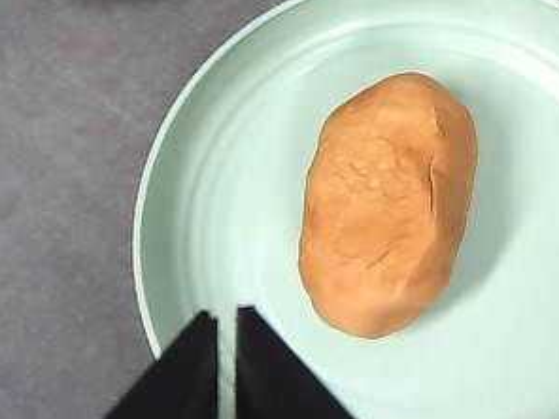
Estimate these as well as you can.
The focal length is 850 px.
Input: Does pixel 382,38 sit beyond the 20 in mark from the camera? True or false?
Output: False.
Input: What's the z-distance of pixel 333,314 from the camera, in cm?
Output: That's 28.7 cm.
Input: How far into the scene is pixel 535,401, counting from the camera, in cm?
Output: About 30.7 cm from the camera.
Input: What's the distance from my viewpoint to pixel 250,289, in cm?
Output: 33.3 cm from the camera.
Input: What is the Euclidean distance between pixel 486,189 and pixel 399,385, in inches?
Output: approx 3.1 in
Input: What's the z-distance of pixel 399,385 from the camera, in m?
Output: Estimated at 0.317 m.
